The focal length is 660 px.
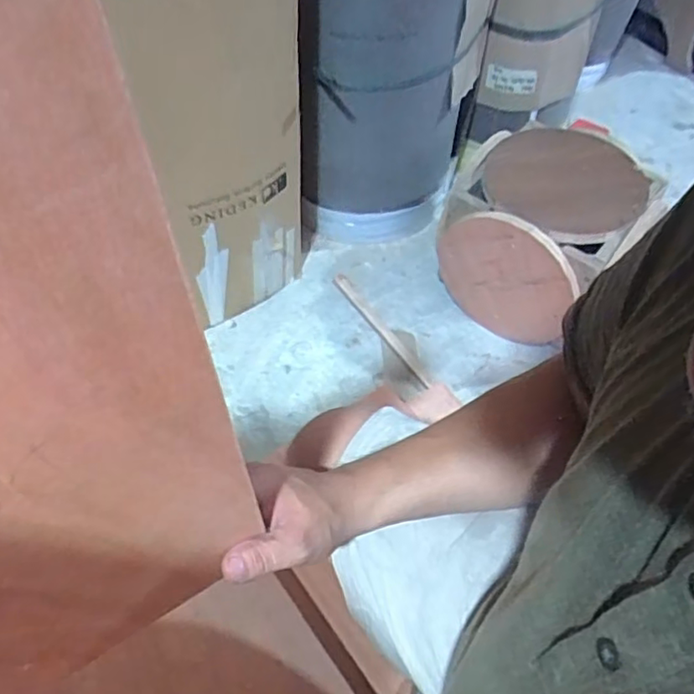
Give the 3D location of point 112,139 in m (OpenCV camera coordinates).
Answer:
(-0.064, -0.057, 0.180)

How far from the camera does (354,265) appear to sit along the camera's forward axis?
1.386 m

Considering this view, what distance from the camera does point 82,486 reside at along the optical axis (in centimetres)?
29.0

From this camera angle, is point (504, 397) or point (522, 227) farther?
point (522, 227)

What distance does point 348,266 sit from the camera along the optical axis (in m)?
1.382

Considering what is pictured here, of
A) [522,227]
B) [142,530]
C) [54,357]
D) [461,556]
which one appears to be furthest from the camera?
[522,227]

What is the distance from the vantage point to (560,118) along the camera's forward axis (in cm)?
148.8

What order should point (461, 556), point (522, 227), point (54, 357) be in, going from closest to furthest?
point (54, 357), point (461, 556), point (522, 227)

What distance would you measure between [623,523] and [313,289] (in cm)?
109.4

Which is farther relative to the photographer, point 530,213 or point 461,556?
point 530,213

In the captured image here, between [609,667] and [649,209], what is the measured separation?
1.003 metres

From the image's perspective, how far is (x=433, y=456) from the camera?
0.515 metres

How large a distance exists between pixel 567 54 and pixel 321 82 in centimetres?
58.8

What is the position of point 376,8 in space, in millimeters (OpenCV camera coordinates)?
(48, -544, 1055)

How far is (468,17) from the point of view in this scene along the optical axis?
116.1 cm

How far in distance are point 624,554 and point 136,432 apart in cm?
21.1

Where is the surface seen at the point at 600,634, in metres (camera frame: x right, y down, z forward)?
(0.103, 0.117, 0.267)

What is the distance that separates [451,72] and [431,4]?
5.65 inches

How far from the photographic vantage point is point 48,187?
0.587 feet

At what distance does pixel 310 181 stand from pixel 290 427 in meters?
0.482

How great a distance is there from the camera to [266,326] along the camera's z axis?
1.268 metres

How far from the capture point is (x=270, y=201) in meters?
1.127

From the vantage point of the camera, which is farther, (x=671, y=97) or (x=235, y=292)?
(x=671, y=97)
